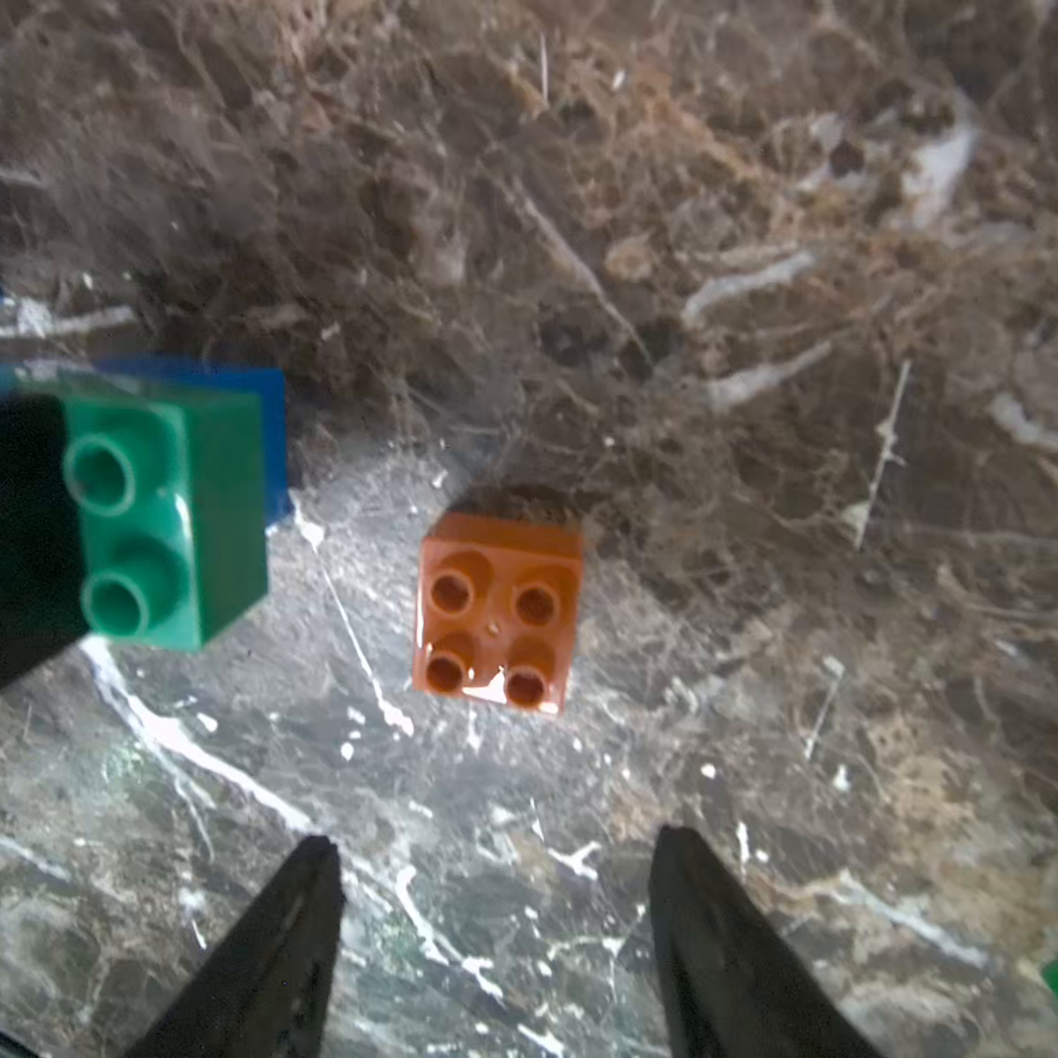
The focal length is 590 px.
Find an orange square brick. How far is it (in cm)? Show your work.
Position in the image: (493, 610)
Endpoints: (419, 602), (576, 621)
Size in pixels = sqrt((576 - 419)**2 + (621 - 602)**2) = 158 px
Physical size ~ 3.1 cm
Distance from the camera = focal length * physical size / size in pixels = 590 * 3.1 / 158 = 11.6 cm
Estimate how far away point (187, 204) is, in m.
0.122
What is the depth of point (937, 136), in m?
0.102
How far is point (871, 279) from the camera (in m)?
0.109
